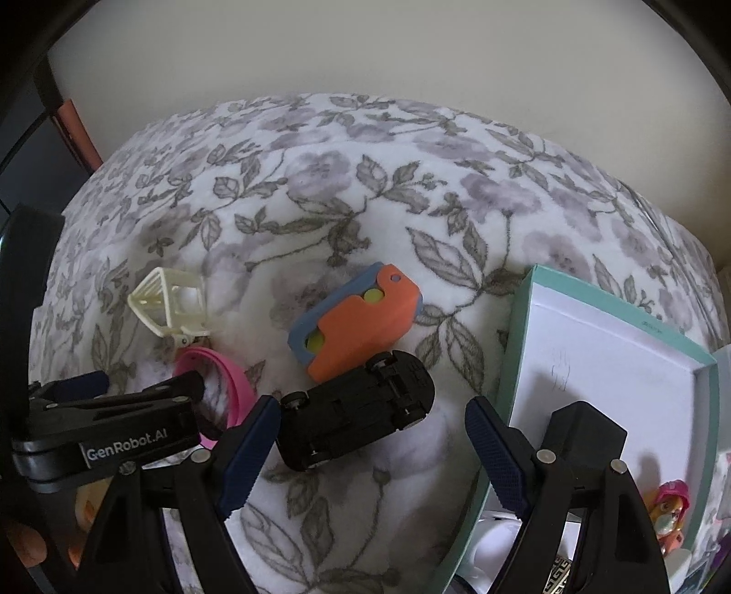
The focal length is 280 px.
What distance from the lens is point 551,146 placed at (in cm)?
23.6

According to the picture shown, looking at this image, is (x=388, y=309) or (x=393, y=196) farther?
(x=393, y=196)

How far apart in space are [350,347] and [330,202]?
126mm

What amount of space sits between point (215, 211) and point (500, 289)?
23.8 cm

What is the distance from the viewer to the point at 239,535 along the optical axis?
11.0 centimetres

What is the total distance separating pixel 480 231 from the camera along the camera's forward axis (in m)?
0.182

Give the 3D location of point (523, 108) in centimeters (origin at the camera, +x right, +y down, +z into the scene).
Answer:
(18.9, -26.4, 23.3)

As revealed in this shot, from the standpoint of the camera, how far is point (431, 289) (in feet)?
0.541

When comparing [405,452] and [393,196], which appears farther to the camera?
[393,196]

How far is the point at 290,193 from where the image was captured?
209mm

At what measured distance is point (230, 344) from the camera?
0.157m

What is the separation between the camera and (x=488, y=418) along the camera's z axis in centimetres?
9.2

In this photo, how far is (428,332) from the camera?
0.154m

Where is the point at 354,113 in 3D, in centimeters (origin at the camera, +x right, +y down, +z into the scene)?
(-2.0, -24.9, 26.9)

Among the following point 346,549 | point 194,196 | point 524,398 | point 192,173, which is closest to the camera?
point 346,549

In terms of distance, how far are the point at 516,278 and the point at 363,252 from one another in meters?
0.102

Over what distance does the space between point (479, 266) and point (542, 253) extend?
0.055m
